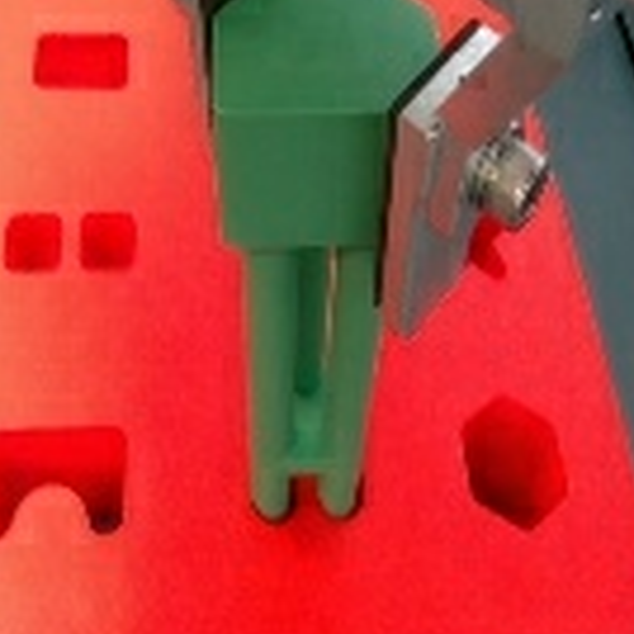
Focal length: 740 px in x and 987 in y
pixel (385, 513) range from camera	22.2 centimetres
pixel (309, 442) distance from viewpoint	19.8 centimetres
depth to pixel (21, 49)	28.5 centimetres
pixel (399, 413)/pixel (139, 570) closer to camera	Pixel (139, 570)
estimated depth of pixel (489, 541)	22.3 centimetres
